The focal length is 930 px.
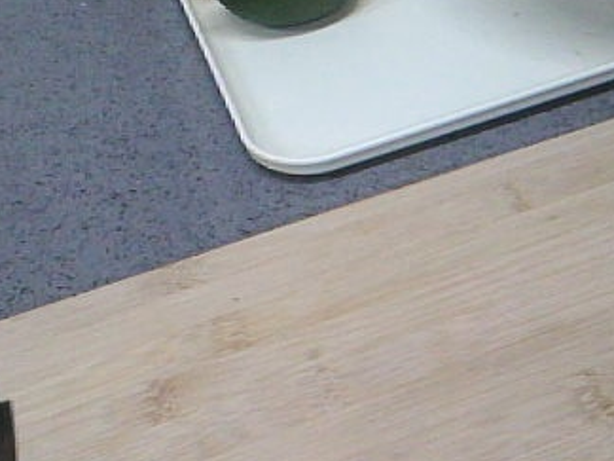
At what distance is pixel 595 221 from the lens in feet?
1.14

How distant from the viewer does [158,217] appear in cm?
40.5

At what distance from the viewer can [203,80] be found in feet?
1.56

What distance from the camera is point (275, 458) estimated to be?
292mm

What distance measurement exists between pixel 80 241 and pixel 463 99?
0.602ft

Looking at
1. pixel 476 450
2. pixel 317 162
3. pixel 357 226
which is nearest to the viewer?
pixel 476 450

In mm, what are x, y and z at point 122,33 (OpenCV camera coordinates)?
(-102, -109, 519)

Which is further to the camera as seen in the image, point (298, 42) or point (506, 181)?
point (298, 42)

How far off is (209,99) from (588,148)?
0.19 meters

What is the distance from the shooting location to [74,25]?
0.53 m

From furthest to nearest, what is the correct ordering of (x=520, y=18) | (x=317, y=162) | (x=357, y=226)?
(x=520, y=18), (x=317, y=162), (x=357, y=226)

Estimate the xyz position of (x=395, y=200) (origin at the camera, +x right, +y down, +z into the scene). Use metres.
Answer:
(0.035, -0.012, 0.371)

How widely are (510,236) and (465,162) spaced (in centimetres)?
6.6

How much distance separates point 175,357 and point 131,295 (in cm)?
3.7

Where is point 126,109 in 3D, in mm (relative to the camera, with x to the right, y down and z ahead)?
(-90, -60, 466)

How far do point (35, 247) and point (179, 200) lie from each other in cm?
6.4

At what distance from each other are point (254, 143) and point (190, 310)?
0.361 ft

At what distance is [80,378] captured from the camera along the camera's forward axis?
1.069 feet

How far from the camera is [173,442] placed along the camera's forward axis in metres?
0.30

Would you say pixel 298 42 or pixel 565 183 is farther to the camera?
pixel 298 42

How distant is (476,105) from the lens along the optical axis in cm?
41.1

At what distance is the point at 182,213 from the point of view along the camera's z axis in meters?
0.40

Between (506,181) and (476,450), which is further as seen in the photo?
(506,181)
